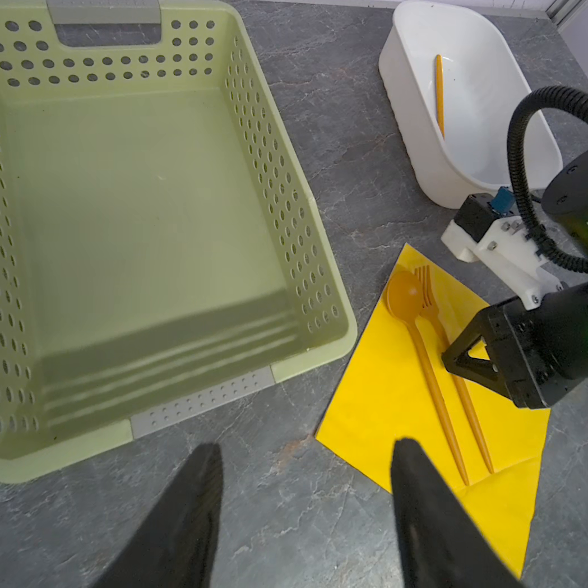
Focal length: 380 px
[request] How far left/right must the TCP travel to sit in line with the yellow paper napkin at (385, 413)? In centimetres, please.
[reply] Right by 7.5 cm
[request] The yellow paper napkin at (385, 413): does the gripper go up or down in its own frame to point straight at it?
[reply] Down
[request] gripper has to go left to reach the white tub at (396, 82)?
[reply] No
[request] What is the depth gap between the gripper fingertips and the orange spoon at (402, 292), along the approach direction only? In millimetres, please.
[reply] Approx. 243 mm
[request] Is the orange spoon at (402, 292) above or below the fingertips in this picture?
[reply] Above
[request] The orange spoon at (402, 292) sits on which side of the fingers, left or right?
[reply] Right
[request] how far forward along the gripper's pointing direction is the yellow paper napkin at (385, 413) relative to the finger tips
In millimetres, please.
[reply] Approx. 169 mm
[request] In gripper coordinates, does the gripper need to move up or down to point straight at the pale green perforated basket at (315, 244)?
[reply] Down
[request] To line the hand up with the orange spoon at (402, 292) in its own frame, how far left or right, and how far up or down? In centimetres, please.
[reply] Right by 10.0 cm / down by 10.7 cm
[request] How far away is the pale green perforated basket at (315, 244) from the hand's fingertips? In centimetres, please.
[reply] Approx. 19.4 cm
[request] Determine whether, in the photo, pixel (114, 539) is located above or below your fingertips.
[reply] Below
